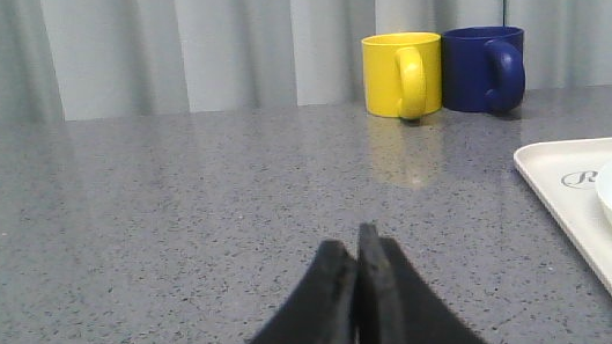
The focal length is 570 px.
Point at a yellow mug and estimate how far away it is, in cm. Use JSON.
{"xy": [402, 61], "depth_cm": 57.9}
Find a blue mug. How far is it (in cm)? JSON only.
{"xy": [484, 77], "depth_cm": 59.7}
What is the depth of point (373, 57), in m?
0.614
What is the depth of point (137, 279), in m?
0.334
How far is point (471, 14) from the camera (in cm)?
67.4
